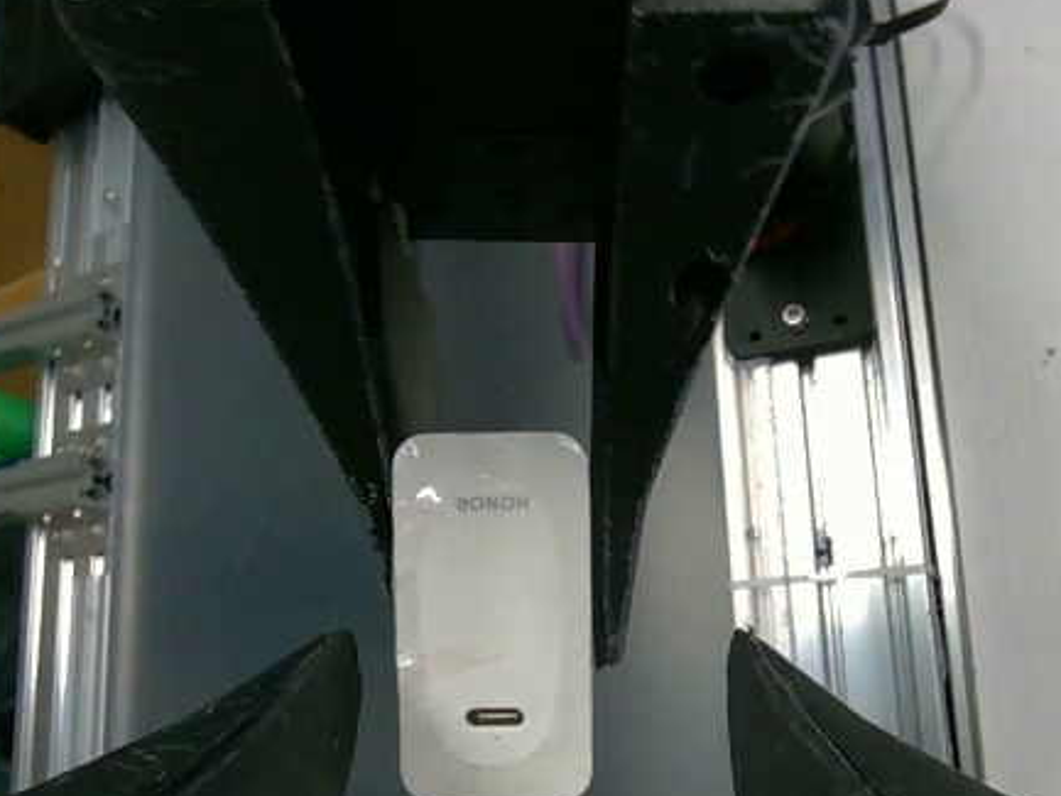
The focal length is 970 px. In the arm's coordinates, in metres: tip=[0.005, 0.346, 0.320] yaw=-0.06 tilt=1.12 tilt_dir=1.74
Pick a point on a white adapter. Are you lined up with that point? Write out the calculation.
White adapter: at (491, 505)
Spot straight below the gripper: (538, 651)
Gap right in the picture ≈ 0.000 m
Gap up in the picture ≈ 0.020 m
Picture right, in the arm's axes = (cos(yaw), sin(yaw)) = (cos(-0.06), sin(-0.06)) = (0.998, -0.060)
Picture up, in the arm's axes = (-sin(yaw), cos(yaw)) = (0.060, 0.998)
Move = gap right × picture right + gap up × picture up = 0.000 × (0.998, -0.060) + 0.020 × (0.060, 0.998) = (0.001, 0.020) m
New position = tip + move = (0.005, 0.346) + (0.001, 0.020) = (0.006, 0.366) m
Distance to move = √(0.001² + 0.020²) = 0.02002 m
Lined up (within 0.02 m)? 0.02002 ≥ 0.02, so no
